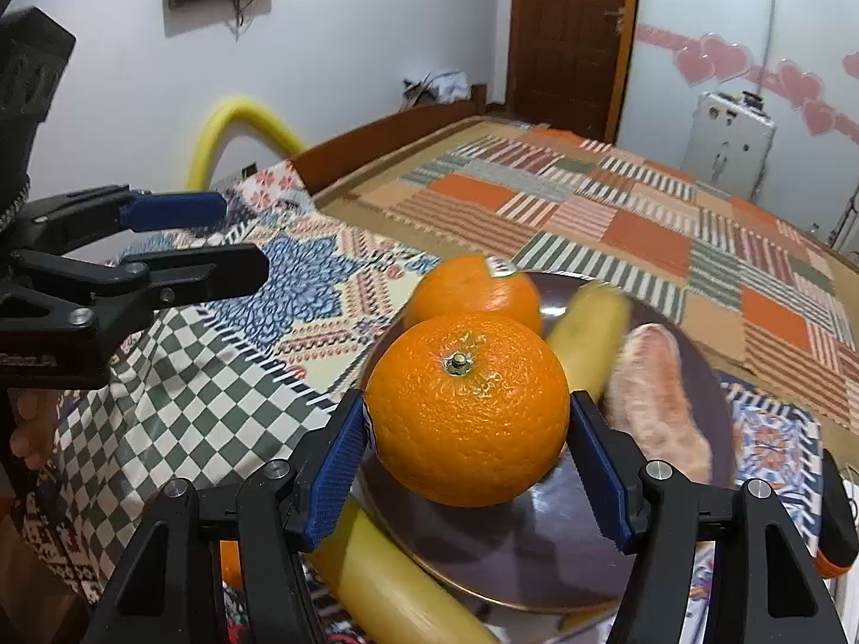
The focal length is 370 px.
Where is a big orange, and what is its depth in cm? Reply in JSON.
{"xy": [466, 397], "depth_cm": 9.1}
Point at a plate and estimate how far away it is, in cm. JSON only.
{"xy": [535, 552], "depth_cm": 12.2}
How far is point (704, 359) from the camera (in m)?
0.180
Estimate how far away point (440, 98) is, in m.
1.599
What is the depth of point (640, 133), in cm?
164.0
